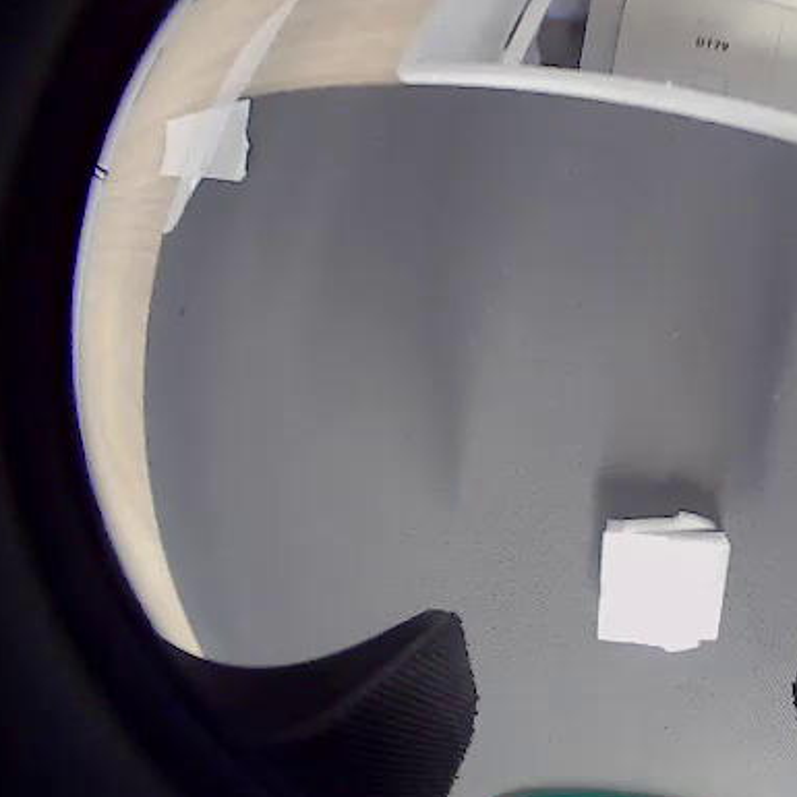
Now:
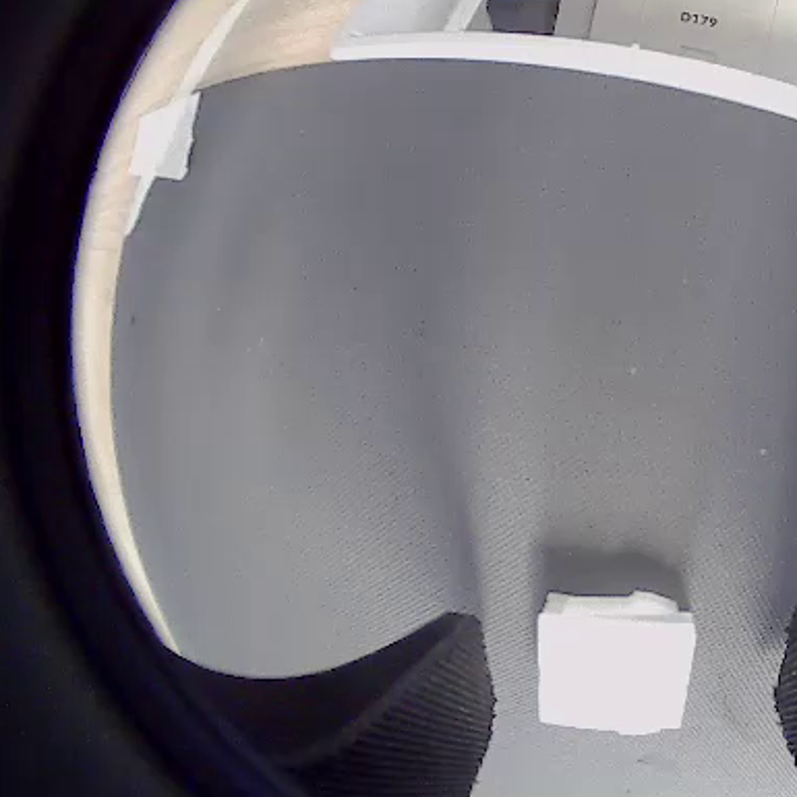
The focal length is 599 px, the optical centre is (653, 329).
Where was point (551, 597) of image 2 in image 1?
[611, 522]
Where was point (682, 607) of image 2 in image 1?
[718, 527]
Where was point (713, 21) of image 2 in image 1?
[725, 46]
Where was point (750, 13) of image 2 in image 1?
[758, 38]
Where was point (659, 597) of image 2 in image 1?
[699, 516]
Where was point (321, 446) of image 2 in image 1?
[411, 410]
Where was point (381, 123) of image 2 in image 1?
[460, 142]
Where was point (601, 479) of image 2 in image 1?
[653, 421]
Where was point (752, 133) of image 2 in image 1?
[763, 156]
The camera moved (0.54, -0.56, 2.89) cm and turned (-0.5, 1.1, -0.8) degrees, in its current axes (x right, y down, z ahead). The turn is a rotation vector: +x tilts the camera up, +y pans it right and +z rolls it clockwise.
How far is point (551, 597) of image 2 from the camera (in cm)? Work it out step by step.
Match in image 1: (611, 522)
Lens distortion: too large to triangulate
Depth by eye ≈ 8.4 cm
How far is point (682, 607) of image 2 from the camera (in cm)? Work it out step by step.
Match in image 1: (718, 527)
Lens distortion: too large to triangulate
Depth by eye ≈ 8.5 cm
